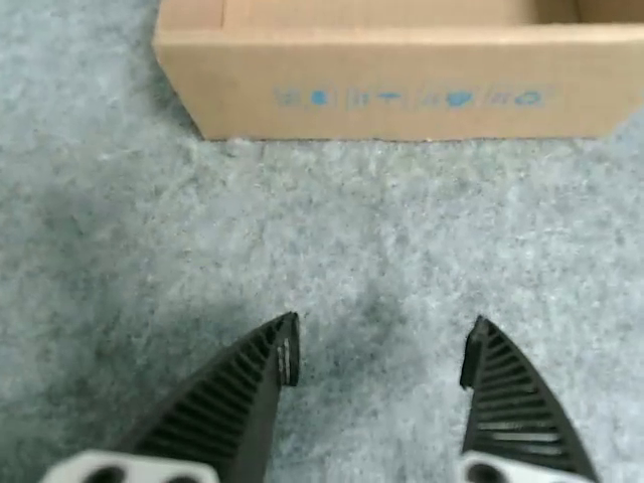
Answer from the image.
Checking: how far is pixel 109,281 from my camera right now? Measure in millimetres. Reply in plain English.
It's roughly 157 millimetres from the lens.
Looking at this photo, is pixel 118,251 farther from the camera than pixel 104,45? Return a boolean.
false
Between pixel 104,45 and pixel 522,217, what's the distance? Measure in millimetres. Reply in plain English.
It's about 180 millimetres.
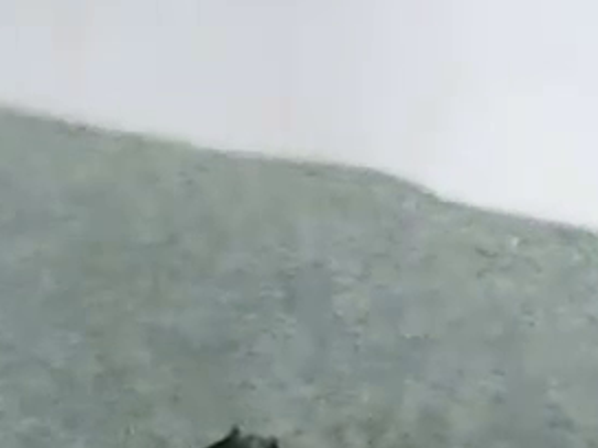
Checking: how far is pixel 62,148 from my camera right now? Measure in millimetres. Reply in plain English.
It's roughly 472 millimetres from the lens.
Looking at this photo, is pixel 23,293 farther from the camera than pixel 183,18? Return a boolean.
false
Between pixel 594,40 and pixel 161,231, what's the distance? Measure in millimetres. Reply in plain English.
It's about 194 millimetres.
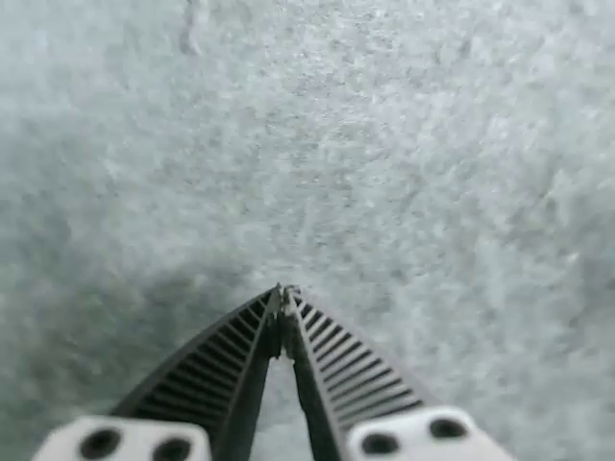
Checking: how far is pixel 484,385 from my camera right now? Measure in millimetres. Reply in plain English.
It's roughly 151 millimetres from the lens.
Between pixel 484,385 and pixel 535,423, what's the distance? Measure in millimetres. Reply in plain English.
It's about 19 millimetres.
